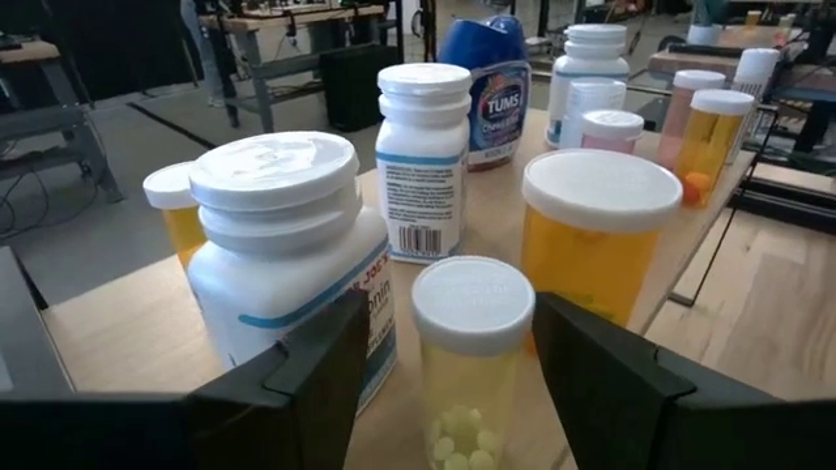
Gripper-to-big white jar at pixel (281, 248) alignment offset, please.
a. 0.038 metres to the left, 0.024 metres up b. 0.038 metres to the left, 0.024 metres down c. 0.038 metres to the right, 0.024 metres down d. 0.038 metres to the right, 0.024 metres up
a

Tell me the along-axis distance from the gripper's tips to the white bottle at pixel (421, 157).
a. 0.078 metres b. 0.038 metres c. 0.160 metres
a

In the wrist camera image, what side-to-side and up-down translation aligns the tool tip with the white bottle at pixel (421, 157)?
a. 0.010 metres to the left, 0.027 metres down b. 0.010 metres to the left, 0.027 metres up
b

Compare the small yellowish white-capped bottle at pixel (473, 313) and the orange vial at pixel (601, 242): which is nearer the fingertips?
a. the small yellowish white-capped bottle b. the orange vial
a

